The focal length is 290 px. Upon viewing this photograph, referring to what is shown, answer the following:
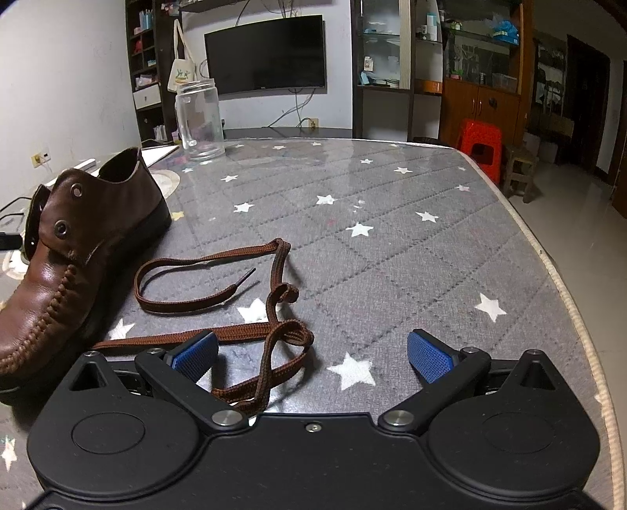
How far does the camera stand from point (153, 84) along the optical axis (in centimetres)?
191.2

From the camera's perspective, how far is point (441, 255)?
21.5cm

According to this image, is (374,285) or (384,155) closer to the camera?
(374,285)

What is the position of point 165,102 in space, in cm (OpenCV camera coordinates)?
(-129.2, -136.9, 203.5)

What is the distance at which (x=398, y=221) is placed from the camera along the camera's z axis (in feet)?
0.852

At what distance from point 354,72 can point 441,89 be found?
0.633 m

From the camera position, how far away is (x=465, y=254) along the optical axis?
21.6 cm

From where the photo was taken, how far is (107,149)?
1.879 m

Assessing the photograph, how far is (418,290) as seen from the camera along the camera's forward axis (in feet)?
0.606

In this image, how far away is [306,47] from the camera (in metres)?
1.784

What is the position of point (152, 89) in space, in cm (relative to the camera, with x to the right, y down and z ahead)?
(-139.4, -146.8, 191.8)

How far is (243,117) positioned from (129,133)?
42.44 inches

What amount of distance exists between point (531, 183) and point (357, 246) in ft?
7.402

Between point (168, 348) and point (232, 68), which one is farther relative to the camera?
point (232, 68)

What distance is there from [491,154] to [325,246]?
2.013 metres

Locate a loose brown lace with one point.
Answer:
(241, 334)

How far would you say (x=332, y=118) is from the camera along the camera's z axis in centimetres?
211.5

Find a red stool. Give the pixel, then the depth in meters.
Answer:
[479,145], 1.692 meters

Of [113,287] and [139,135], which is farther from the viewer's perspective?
[139,135]
